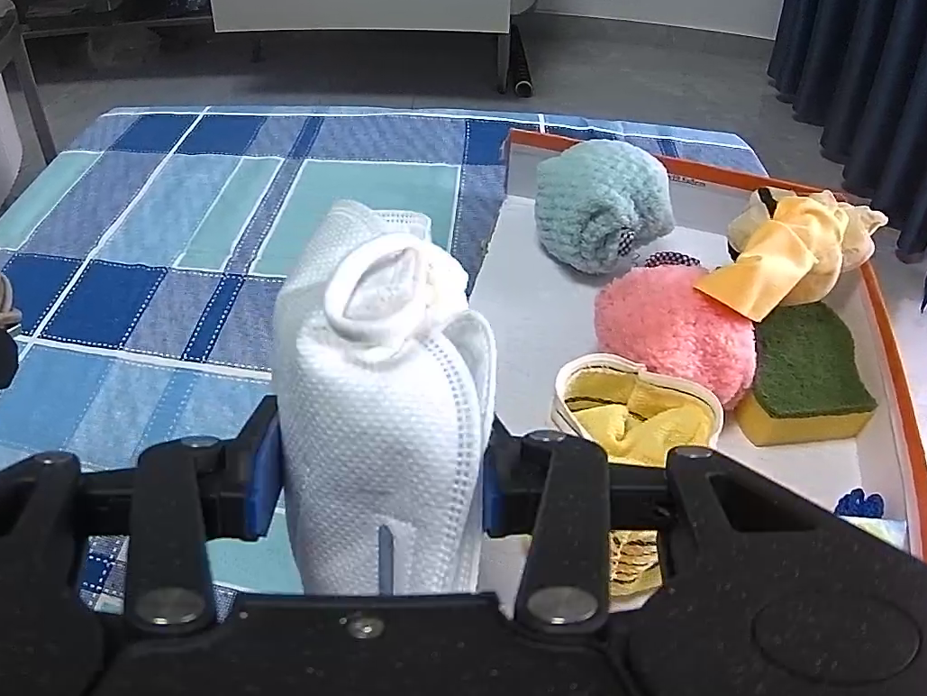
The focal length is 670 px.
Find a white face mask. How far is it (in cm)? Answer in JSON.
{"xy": [384, 372], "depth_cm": 10.3}
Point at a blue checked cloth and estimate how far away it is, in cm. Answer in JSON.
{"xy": [148, 250], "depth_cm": 41.8}
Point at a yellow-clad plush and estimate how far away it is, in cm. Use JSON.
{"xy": [794, 246], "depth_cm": 26.1}
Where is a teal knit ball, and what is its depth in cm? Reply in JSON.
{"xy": [604, 197], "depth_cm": 33.2}
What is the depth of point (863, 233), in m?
0.285
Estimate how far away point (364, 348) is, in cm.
10.5
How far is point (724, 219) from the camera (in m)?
0.387
